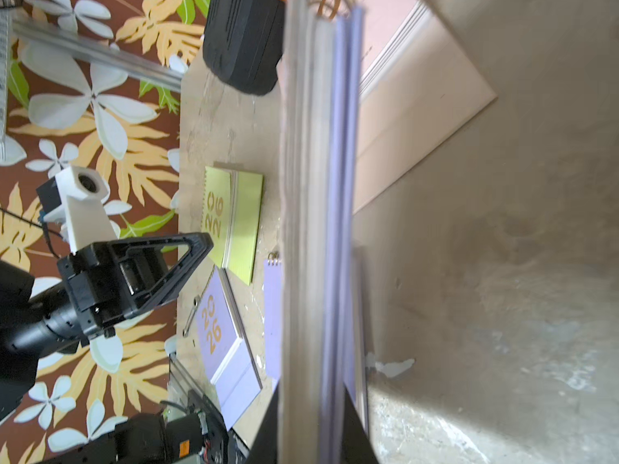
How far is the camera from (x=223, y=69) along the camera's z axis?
1.110 ft

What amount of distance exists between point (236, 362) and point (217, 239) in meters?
0.190

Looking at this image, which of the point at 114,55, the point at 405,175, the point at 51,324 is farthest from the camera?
the point at 114,55

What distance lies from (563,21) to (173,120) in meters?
0.871

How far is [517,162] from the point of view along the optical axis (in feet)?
0.517

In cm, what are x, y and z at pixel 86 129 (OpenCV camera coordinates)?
(-55.1, -23.6, 67.4)

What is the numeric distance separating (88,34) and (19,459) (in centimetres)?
88.6

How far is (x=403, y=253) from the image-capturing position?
8.36 inches

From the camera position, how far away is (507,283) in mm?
160

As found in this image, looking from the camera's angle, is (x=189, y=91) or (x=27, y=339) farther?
(x=189, y=91)

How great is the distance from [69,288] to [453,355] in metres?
0.291

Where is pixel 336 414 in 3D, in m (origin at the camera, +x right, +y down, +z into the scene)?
(0.006, 0.041, 0.067)

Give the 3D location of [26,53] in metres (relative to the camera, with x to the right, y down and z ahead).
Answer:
(-0.635, -0.373, 0.612)

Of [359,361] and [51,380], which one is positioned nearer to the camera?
[359,361]

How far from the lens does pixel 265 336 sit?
0.358 metres

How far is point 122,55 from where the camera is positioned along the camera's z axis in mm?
705

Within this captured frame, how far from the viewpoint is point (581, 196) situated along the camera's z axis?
13.7 cm

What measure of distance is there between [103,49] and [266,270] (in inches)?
28.59

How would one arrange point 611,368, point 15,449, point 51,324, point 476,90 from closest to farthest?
1. point 611,368
2. point 476,90
3. point 51,324
4. point 15,449

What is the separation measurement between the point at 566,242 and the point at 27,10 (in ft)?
3.133

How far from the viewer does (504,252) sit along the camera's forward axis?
0.529 ft

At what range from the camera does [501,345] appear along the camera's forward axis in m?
0.161

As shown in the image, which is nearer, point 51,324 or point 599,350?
point 599,350
